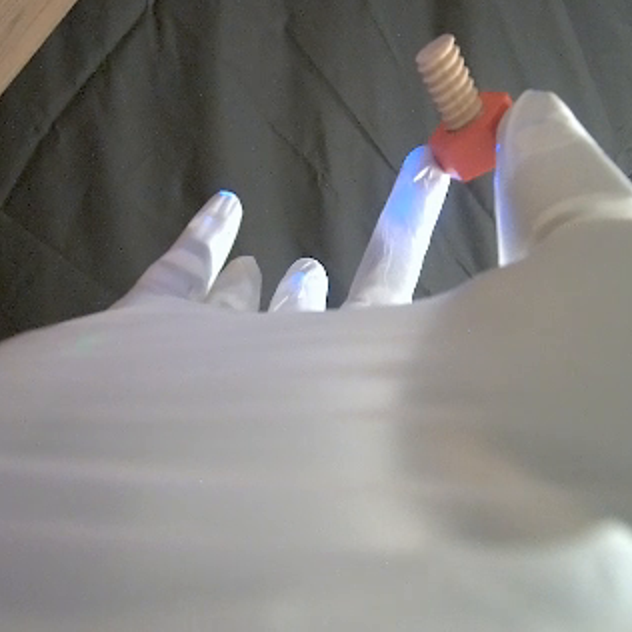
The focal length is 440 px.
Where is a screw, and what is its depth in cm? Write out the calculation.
Pixel: (455, 107)
Edge pixels: (430, 43), (467, 122)
Apparent size = sqrt((467 - 430)**2 + (122 - 43)**2) = 87 px
Real size ~ 2.3 cm
Depth = focal length * real size / apparent size = 440 * 2.3 / 87 = 11.6 cm
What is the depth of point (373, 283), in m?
0.138
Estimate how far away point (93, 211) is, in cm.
53.4
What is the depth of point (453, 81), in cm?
11.8
